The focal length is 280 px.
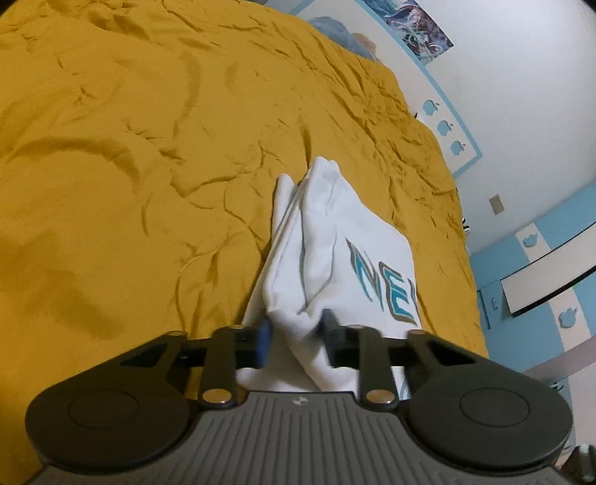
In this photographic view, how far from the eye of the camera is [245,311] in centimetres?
17.4

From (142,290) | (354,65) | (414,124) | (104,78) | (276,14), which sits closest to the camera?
(142,290)

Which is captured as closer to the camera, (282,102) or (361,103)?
(282,102)

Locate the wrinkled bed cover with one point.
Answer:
(130, 168)

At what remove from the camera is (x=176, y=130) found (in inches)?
8.24

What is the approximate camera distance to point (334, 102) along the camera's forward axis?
77.3 centimetres

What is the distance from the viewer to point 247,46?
47.3cm

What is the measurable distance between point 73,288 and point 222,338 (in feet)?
0.257

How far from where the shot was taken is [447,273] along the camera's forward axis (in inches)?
27.42

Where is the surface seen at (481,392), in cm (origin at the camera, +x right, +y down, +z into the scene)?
(4.7, 3.7, 5.3)

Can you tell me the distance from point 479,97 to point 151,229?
2.035 meters

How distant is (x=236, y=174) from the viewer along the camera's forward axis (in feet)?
0.817

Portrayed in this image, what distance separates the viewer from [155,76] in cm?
21.8

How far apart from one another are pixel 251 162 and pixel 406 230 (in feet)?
1.363

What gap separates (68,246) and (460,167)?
6.823ft

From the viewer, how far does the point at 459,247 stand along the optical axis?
108.6cm

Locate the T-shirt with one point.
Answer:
[335,253]

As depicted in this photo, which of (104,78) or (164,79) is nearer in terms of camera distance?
(104,78)

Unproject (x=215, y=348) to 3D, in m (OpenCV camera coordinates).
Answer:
(-0.028, 0.034, 0.086)
